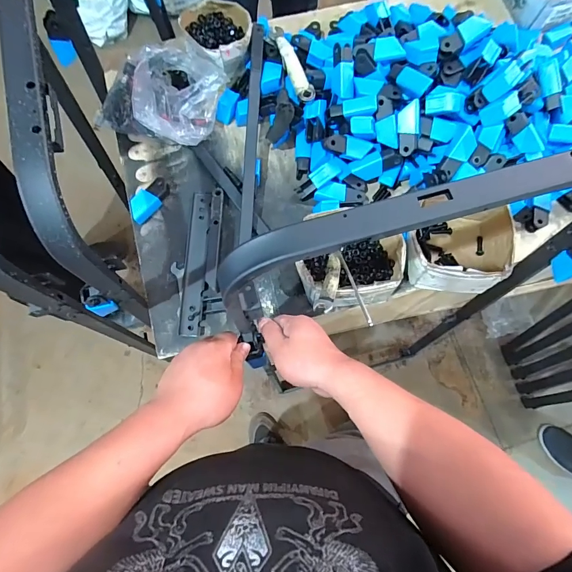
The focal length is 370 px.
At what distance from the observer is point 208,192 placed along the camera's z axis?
0.67 metres

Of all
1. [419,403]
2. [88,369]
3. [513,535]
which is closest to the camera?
[513,535]

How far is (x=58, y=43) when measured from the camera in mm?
650

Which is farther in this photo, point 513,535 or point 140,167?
point 140,167

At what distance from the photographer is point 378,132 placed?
0.63m

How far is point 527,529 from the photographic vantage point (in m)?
0.27

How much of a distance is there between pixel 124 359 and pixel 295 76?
3.664 ft

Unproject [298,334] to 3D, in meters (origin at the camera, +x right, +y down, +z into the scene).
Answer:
(0.014, 0.055, 0.424)

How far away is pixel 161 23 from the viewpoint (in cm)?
72.4

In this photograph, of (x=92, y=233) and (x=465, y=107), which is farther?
(x=92, y=233)

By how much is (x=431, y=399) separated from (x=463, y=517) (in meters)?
1.13

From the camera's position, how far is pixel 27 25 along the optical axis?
1.224ft

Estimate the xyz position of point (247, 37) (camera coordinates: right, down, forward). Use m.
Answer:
(-0.070, -0.453, 0.671)

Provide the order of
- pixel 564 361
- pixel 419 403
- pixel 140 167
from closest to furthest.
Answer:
1. pixel 419 403
2. pixel 140 167
3. pixel 564 361

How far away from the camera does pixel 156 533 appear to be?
27.9 cm

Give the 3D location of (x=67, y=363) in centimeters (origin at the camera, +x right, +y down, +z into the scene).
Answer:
(-77.9, 27.6, 131.4)

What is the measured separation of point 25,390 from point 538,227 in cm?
158.6

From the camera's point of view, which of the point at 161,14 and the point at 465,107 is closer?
the point at 465,107

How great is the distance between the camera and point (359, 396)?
1.267ft

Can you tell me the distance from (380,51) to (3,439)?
5.326 ft

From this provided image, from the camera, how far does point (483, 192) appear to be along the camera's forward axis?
32.1cm

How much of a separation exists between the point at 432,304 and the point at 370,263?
2.445 feet

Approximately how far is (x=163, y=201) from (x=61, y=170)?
91.7 cm
